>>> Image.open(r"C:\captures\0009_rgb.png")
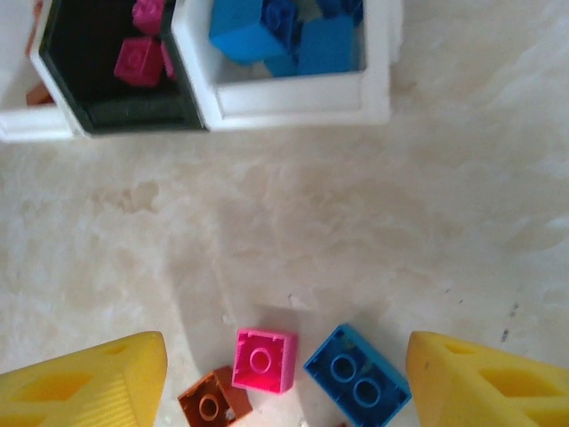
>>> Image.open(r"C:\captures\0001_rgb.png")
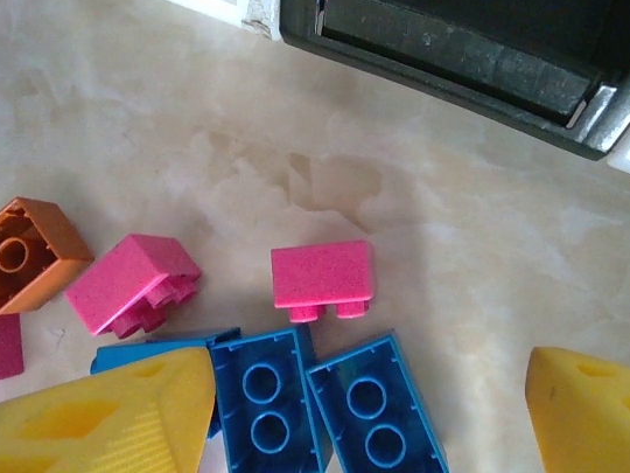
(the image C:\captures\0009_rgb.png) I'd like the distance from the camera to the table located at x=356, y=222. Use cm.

21.8

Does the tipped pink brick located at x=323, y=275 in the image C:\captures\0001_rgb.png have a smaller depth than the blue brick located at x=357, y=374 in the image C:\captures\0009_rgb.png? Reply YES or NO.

YES

